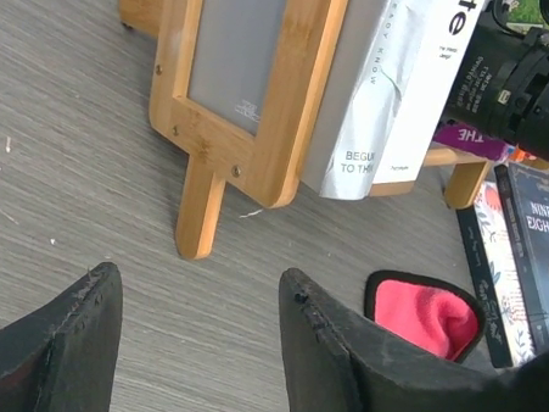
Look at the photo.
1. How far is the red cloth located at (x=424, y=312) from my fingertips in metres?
About 0.387 m.
